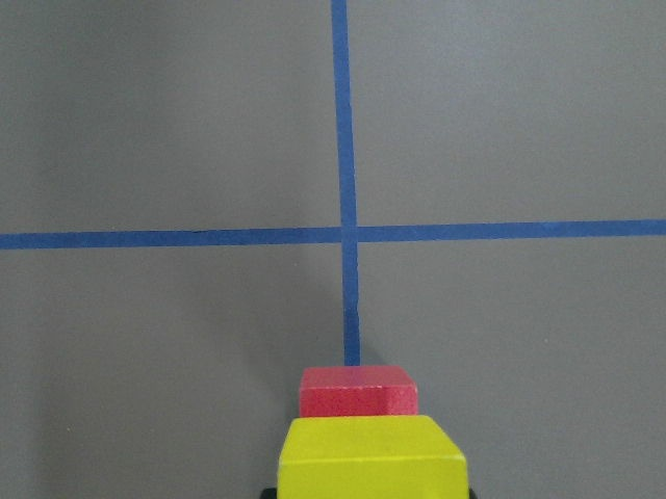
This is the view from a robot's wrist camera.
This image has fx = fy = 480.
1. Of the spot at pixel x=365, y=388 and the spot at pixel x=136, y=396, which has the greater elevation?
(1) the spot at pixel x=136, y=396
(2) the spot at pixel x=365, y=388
2
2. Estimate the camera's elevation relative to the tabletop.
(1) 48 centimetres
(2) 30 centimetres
2
